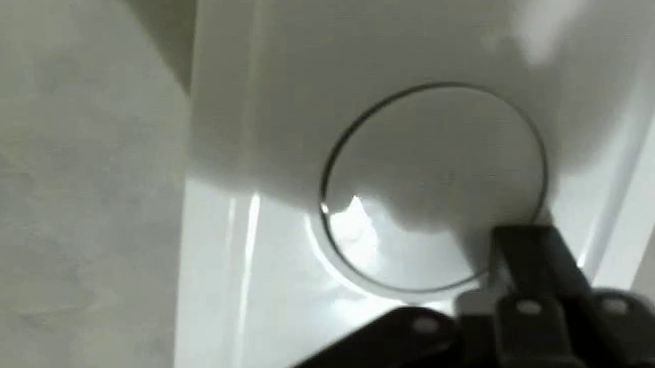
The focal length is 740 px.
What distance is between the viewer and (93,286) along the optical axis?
349 millimetres

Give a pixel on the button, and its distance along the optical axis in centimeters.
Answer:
(425,164), 16.0 centimeters

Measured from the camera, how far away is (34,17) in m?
0.295

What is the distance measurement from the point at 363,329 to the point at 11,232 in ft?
0.844

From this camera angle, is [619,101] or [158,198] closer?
[619,101]

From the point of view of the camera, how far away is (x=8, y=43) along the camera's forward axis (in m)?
0.298

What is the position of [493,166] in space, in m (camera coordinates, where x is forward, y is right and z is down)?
(0.162, 0.037, -0.004)

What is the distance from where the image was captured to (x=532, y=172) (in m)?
0.163

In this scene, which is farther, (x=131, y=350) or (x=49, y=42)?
(x=131, y=350)

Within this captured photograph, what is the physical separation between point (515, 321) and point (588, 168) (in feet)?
0.194

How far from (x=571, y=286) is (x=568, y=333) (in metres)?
0.013

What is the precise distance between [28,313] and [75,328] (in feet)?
0.070

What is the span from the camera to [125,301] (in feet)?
1.161

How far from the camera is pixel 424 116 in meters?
0.157

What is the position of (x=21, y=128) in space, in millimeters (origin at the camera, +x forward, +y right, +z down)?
(313, -122, -22)

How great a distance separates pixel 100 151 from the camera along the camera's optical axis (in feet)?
1.052

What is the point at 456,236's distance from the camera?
167 millimetres

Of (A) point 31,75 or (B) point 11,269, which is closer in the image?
(A) point 31,75
